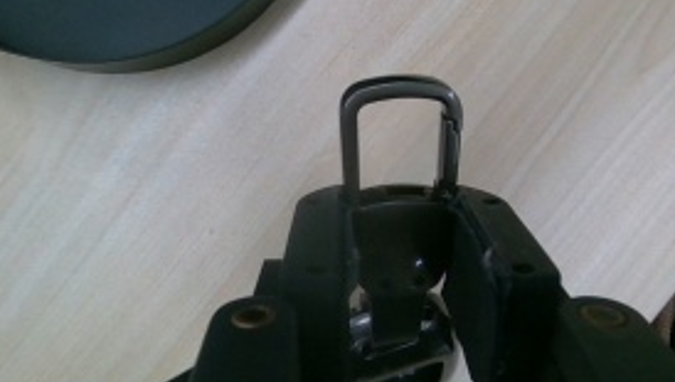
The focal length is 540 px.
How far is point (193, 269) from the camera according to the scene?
198 mm

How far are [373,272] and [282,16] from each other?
0.127m

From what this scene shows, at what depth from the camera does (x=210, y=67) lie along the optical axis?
0.627 feet

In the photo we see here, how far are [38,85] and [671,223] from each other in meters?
0.243

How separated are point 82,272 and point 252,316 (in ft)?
0.499

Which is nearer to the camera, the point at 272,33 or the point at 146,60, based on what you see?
the point at 146,60

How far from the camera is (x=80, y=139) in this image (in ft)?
0.623

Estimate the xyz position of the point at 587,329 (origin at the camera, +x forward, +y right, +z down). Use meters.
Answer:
(0.066, 0.032, 0.017)

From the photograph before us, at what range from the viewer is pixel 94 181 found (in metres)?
0.192

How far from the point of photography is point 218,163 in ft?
0.639

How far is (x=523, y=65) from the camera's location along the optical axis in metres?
0.200

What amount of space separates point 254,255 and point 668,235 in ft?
0.537

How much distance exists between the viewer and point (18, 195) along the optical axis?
0.190 m

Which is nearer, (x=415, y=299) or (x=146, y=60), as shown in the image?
(x=415, y=299)

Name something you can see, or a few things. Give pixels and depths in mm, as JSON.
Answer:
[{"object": "clip", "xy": [400, 134], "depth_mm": 199}]

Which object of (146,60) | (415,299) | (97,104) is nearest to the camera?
(415,299)

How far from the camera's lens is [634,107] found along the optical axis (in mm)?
205

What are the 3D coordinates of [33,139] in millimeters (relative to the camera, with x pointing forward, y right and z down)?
(188, -106, -18)
